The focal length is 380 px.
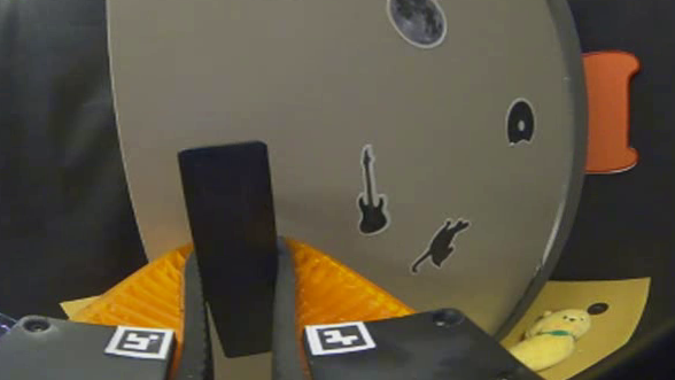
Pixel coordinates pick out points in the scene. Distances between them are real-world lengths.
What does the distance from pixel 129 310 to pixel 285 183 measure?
0.091m

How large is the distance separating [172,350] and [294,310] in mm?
35

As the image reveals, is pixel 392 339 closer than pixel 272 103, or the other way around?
pixel 392 339

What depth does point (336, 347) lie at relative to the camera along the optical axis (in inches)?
3.05

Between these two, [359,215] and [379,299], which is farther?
[359,215]

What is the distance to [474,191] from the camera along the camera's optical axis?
0.218 m

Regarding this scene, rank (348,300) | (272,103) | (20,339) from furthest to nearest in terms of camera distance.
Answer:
(272,103) > (348,300) > (20,339)

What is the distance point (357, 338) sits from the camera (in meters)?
0.081

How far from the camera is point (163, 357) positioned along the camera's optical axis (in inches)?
2.65

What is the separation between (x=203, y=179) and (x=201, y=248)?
0.027 metres

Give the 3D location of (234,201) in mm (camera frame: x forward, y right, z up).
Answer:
(116, -32, -5)

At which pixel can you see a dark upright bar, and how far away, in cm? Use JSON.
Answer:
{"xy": [231, 240], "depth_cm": 12.0}

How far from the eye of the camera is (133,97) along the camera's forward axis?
0.124 metres

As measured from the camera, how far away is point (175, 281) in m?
0.107

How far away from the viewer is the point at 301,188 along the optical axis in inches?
6.52

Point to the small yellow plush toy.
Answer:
(555, 338)

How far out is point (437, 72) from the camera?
190mm

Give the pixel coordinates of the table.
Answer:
[615, 309]

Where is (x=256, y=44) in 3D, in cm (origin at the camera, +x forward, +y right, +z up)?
(14.3, -3.2, 6.9)

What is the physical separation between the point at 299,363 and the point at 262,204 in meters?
0.062

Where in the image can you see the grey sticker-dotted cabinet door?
(300, 68)
